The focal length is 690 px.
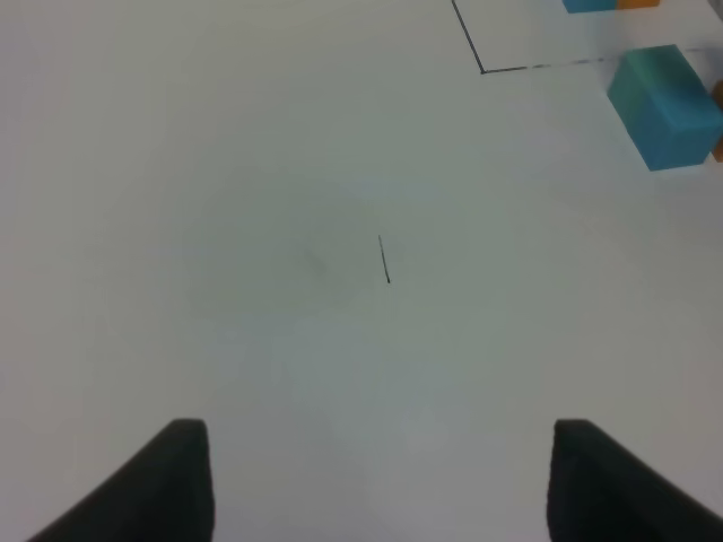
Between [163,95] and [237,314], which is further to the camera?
[163,95]

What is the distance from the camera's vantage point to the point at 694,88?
433mm

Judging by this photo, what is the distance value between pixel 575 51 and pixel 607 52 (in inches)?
0.90

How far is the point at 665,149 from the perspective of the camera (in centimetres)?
43.0

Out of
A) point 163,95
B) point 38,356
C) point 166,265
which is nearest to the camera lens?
point 38,356

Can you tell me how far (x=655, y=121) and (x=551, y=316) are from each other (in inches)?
5.87

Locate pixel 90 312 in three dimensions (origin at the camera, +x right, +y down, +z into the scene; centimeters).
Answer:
(-14.8, 2.5, 38.2)

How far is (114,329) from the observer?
0.377 metres

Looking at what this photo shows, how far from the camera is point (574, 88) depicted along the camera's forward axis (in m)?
0.485

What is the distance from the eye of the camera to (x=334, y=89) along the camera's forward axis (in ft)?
1.577

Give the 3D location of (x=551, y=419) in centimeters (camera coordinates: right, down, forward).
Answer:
(9.8, 7.7, 35.2)

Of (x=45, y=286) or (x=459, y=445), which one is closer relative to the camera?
(x=459, y=445)

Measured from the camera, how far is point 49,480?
33.2 centimetres

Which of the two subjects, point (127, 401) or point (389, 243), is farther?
point (389, 243)

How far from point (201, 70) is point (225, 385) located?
0.795 feet

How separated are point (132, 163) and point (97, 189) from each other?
28mm

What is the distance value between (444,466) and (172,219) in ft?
0.707

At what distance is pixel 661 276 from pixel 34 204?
1.230ft

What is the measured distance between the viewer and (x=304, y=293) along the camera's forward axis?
391mm

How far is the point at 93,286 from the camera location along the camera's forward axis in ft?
1.282

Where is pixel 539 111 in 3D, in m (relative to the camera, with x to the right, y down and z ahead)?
(0.123, -0.107, 0.473)

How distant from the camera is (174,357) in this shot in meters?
0.368

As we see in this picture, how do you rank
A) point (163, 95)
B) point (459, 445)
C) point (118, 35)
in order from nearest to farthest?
1. point (459, 445)
2. point (163, 95)
3. point (118, 35)
